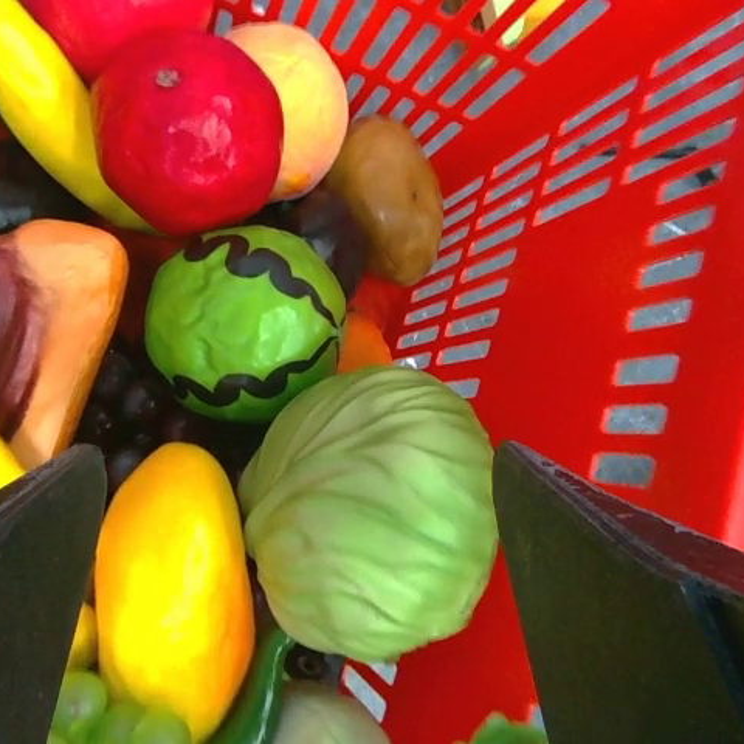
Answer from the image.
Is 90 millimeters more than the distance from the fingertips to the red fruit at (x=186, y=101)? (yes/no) No
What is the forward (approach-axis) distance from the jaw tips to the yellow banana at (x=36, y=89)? 160 millimeters
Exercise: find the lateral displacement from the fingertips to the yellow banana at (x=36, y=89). 97 millimeters to the left
